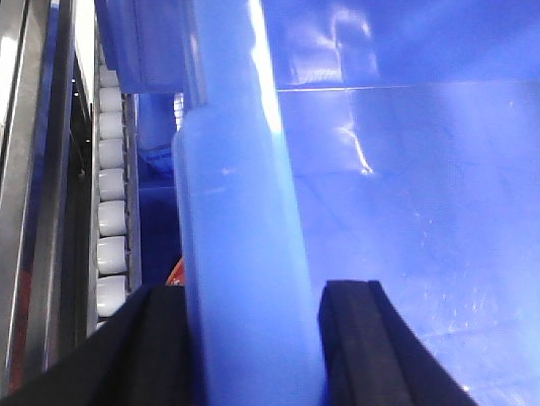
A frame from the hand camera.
big glossy blue plastic bin in frame = YES
